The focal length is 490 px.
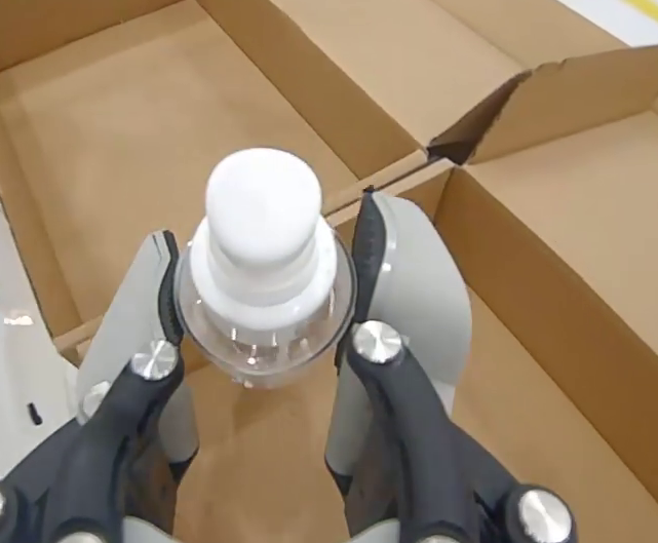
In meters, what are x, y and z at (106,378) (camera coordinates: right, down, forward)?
(-0.041, 0.019, 0.087)

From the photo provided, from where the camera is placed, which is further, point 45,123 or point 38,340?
point 45,123

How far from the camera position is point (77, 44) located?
15.63 inches

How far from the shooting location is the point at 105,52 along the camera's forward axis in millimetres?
392

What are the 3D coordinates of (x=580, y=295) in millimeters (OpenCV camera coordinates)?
(114, 10, 233)

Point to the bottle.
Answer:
(262, 196)

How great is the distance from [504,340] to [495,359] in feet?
0.044

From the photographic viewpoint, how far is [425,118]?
0.281 metres

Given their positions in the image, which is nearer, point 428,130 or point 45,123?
point 428,130

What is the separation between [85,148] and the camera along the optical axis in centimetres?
34.2

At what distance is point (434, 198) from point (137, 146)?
0.219 meters

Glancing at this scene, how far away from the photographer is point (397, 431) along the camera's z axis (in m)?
0.078

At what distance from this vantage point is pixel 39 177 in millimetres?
329

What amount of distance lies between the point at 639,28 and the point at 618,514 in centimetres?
155.3

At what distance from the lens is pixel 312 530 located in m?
0.237

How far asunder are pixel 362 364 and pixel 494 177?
197 mm

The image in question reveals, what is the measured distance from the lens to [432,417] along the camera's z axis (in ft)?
0.263

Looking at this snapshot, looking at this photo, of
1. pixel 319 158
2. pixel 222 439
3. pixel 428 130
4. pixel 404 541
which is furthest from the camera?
pixel 319 158
